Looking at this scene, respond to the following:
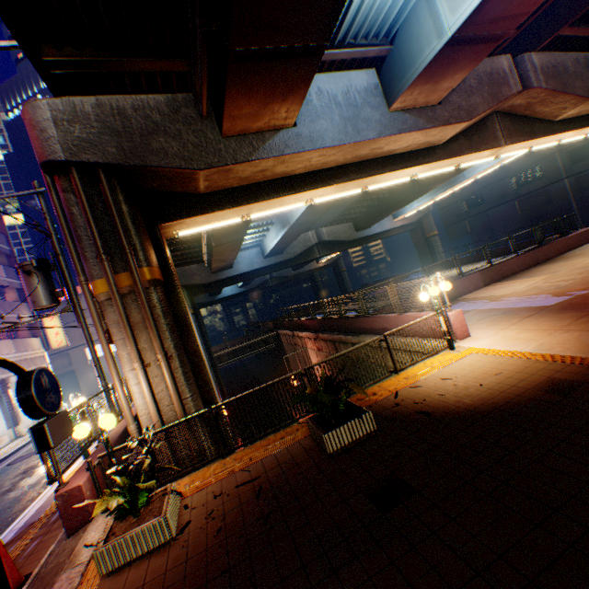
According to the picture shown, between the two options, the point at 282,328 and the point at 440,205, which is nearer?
the point at 282,328

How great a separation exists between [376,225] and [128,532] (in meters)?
34.5

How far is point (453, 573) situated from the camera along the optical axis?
2.86m

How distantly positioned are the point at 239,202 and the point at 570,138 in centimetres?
1816

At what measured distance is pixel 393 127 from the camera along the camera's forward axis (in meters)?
9.34

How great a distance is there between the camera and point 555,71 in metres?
11.9

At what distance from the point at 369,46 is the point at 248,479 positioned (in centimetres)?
1135

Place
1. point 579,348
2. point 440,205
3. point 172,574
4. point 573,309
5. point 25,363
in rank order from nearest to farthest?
point 172,574, point 579,348, point 573,309, point 25,363, point 440,205

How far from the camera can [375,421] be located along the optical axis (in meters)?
6.18

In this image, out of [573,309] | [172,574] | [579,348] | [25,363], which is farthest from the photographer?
[25,363]

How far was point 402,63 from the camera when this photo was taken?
27.5 ft

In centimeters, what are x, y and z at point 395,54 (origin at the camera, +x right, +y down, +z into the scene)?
(291, -693, 851)

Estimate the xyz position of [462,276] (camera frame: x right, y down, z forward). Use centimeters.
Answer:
(959, -102, 1681)

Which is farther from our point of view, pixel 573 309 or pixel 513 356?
pixel 573 309

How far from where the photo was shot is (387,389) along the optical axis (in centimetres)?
749

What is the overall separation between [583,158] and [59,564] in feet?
156

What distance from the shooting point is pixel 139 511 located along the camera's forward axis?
4852 mm

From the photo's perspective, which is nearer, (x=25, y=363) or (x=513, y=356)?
(x=513, y=356)

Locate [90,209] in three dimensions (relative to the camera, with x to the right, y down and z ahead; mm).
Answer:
(-4837, -2020, 6988)

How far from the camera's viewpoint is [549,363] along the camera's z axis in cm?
614

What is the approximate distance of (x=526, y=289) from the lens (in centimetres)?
1294

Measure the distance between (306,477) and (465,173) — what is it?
28222 millimetres

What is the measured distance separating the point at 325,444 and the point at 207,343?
25687 mm
